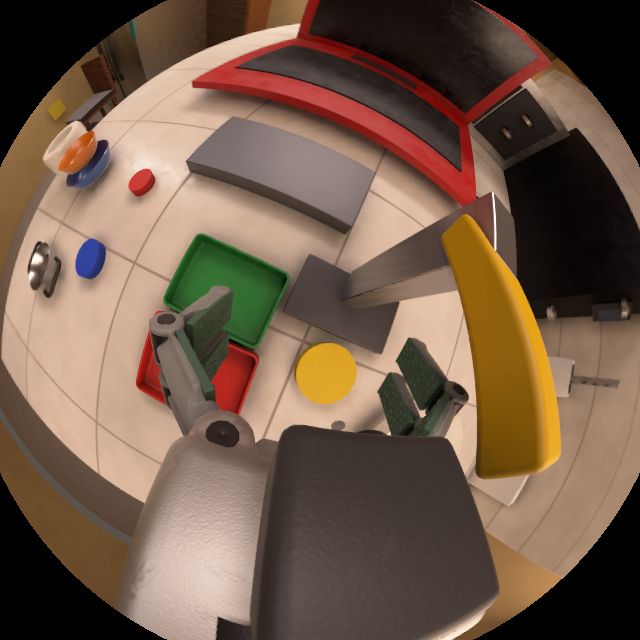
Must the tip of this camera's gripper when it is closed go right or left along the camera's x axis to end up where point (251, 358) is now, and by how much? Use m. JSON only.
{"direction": "left", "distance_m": 0.091}

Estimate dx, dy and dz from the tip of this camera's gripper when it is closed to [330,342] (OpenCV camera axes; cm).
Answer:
(1.9, 1.5, 17.9)

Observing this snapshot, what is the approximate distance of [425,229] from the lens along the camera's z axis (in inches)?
5.80

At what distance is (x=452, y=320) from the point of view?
0.382 metres

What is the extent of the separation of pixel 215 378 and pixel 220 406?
0.042 meters

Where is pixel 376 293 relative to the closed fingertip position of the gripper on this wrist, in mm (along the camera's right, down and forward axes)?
(60, -44, 72)

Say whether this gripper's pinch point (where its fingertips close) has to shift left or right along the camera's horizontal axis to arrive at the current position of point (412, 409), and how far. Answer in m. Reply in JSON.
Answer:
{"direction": "right", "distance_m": 0.059}

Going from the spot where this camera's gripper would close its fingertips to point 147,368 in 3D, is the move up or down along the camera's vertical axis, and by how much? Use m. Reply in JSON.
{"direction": "down", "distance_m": 0.053}

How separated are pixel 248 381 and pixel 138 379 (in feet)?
0.547

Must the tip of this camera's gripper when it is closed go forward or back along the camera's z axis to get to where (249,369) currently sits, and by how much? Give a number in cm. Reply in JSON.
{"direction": "forward", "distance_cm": 14.4}

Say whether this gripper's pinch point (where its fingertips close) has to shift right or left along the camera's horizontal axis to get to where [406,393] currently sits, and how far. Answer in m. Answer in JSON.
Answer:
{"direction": "right", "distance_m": 0.059}

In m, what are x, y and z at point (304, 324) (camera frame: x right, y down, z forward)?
(-0.022, 0.006, 0.305)

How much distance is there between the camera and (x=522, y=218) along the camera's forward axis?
1.500 feet

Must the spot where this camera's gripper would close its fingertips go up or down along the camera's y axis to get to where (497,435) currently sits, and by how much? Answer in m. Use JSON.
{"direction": "down", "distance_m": 0.017}

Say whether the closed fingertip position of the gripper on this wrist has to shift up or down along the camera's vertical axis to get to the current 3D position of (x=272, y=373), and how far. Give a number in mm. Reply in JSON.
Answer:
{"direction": "down", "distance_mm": 58}

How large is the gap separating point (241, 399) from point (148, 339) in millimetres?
155

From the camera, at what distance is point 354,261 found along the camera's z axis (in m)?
0.328

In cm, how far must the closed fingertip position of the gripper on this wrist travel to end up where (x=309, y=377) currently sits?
15.9

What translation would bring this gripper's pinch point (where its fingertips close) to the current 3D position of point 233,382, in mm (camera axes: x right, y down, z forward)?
(-117, 69, 138)

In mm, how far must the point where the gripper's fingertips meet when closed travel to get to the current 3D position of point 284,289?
156
